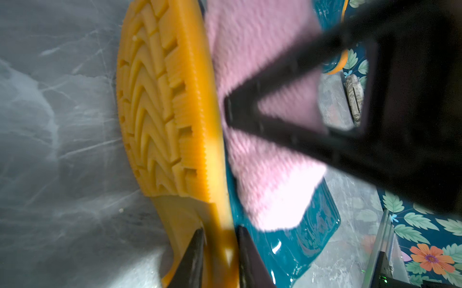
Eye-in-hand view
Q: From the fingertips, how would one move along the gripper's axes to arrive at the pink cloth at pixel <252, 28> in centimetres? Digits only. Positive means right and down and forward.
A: [1.0, -9.7, 1.1]
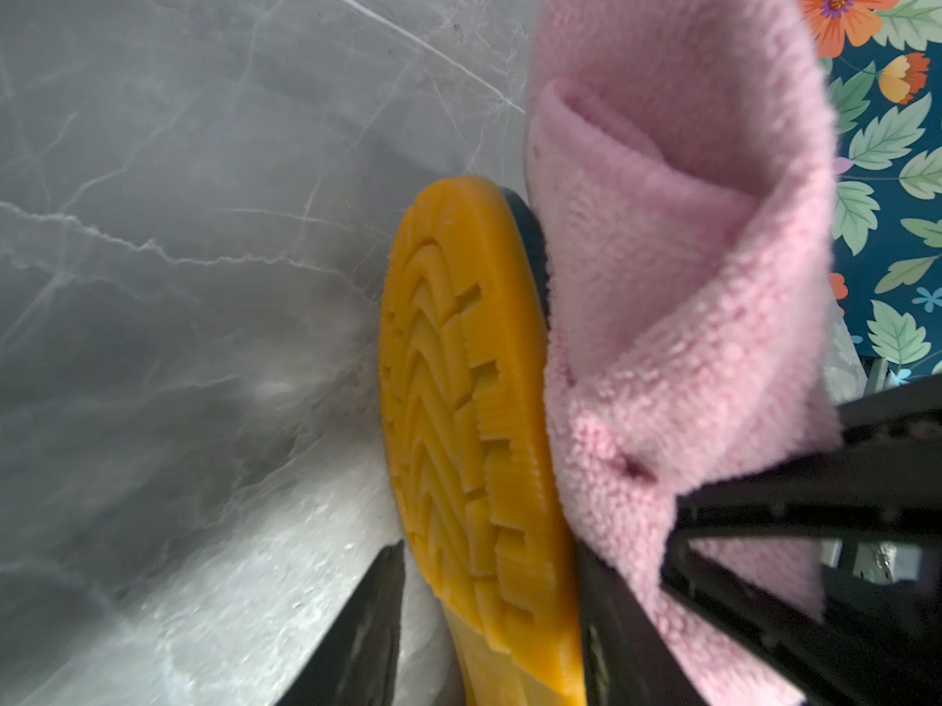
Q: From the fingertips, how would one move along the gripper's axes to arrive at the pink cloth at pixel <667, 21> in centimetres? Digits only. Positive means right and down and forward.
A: [2.5, -9.6, 1.3]
